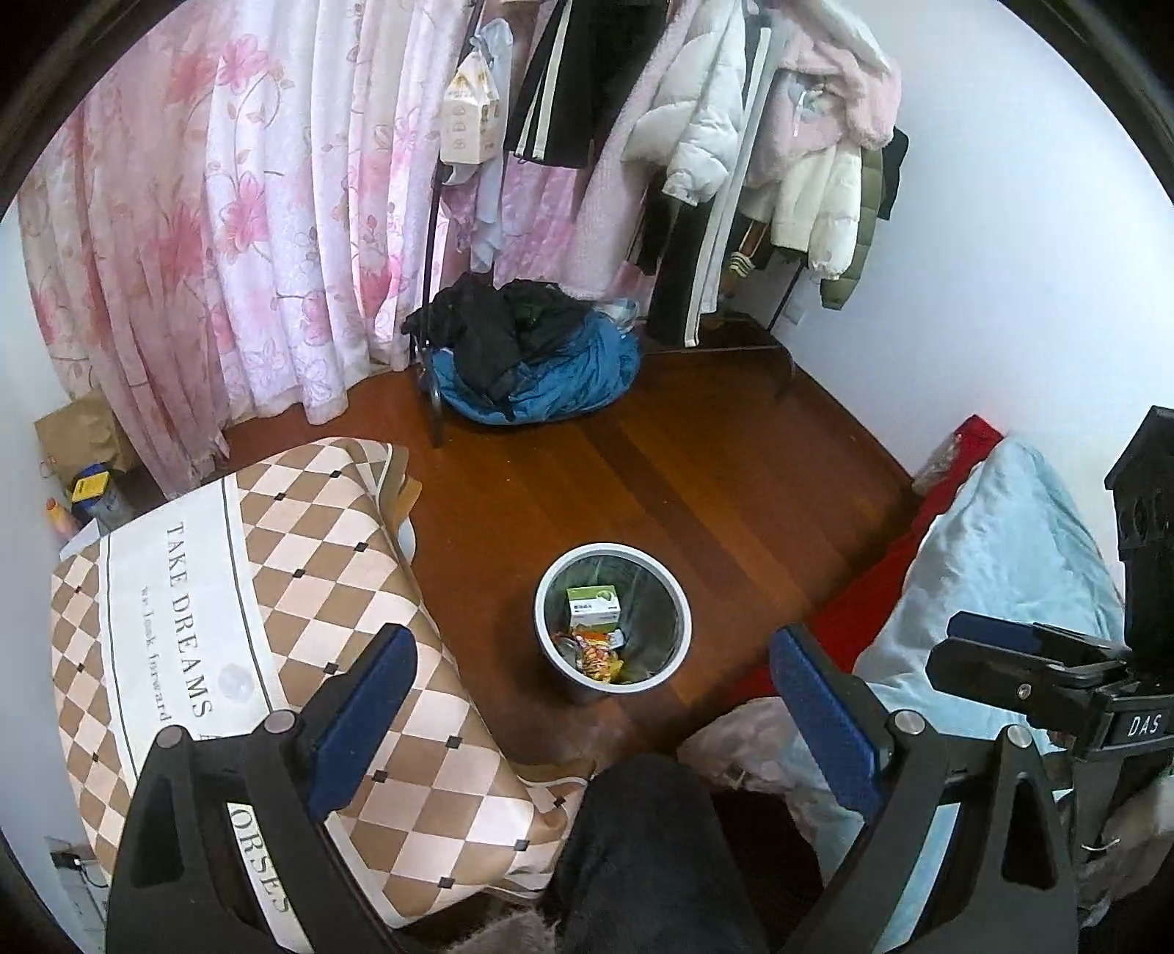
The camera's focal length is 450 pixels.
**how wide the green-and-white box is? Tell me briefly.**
Looks like 0.086m.

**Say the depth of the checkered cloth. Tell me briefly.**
The depth is 0.318m.

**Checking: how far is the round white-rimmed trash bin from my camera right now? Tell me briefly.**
0.773m, roughly.

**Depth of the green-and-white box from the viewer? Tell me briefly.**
That's 0.761m.

